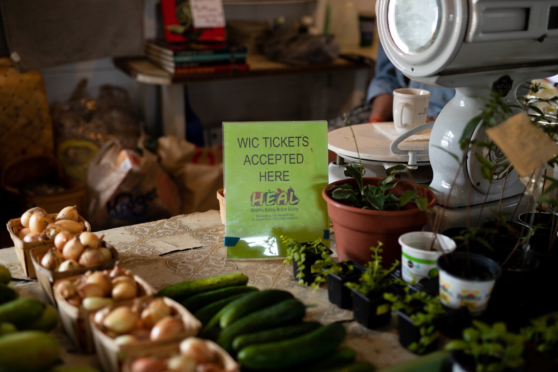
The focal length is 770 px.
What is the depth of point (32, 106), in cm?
254.4
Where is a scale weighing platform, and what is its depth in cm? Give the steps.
Position in the image: (382, 150)
Edges: (327, 146), (427, 153)
Apparent span = √((427 − 327)² + (153 − 146)²) = 100 px
True span ≈ 22.1 cm
Distance from the camera = focal length × true span / apparent span = 770 × 22.1 / 100 = 170.2 cm
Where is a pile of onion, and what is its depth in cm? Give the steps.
Position in the image: (142, 321)
Edges: (93, 319), (197, 328)
Apparent span = √((197 − 93)² + (328 − 319)²) = 104 px
True span ≈ 16.2 cm
Distance from the camera = focal length × true span / apparent span = 770 × 16.2 / 104 = 119.9 cm
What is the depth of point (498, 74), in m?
1.48
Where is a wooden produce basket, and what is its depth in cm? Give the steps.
Position in the image: (82, 315)
Edges: (64, 327), (151, 286)
Apparent span = √((151 − 64)² + (327 − 286)²) = 96 px
True span ≈ 15.8 cm
Distance from the camera = focal length × true span / apparent span = 770 × 15.8 / 96 = 126.7 cm
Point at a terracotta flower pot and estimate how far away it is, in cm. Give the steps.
Position in the image: (373, 224)
Edges: (335, 232), (434, 206)
Apparent span = √((434 − 335)² + (232 − 206)²) = 102 px
True span ≈ 19.0 cm
Distance from the camera = focal length × true span / apparent span = 770 × 19.0 / 102 = 143.4 cm
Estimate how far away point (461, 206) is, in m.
1.54
